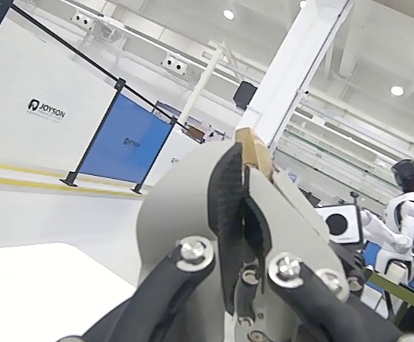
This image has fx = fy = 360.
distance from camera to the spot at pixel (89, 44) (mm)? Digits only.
6935
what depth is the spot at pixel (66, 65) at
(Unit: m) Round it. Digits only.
2.98
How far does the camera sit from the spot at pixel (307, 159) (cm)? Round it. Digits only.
641
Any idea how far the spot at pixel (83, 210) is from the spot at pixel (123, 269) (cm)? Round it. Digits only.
87
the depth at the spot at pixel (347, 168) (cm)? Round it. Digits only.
624
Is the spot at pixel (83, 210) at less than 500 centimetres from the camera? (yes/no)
yes
